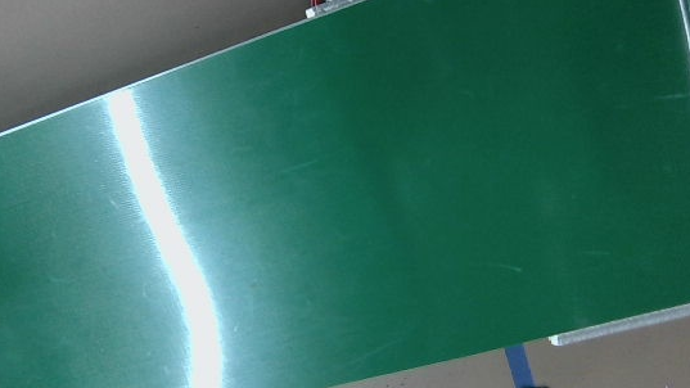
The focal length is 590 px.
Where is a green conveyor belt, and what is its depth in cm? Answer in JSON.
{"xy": [440, 170], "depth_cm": 22.7}
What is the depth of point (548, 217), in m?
0.226
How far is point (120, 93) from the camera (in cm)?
23.5
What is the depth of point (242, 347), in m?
0.257
